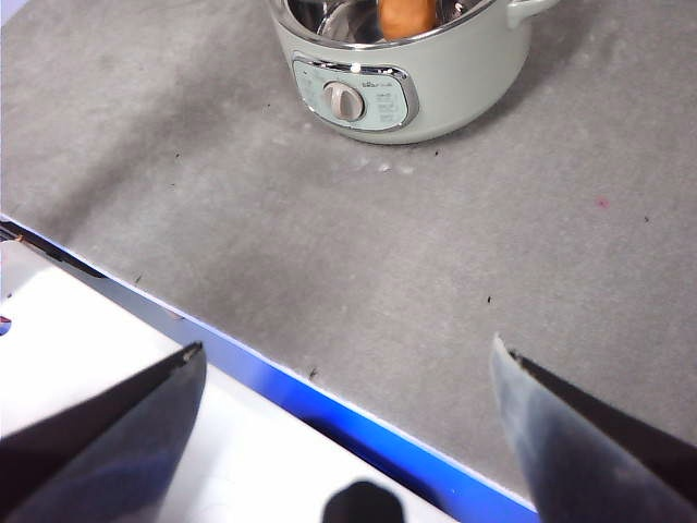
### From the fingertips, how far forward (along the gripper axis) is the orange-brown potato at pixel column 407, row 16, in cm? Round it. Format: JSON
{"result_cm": 40}

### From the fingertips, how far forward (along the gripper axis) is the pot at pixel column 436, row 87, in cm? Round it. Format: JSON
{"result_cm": 33}

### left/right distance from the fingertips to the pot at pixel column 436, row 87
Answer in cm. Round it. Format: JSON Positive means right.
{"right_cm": 7}

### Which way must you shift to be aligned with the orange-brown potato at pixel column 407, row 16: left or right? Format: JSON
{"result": "right"}

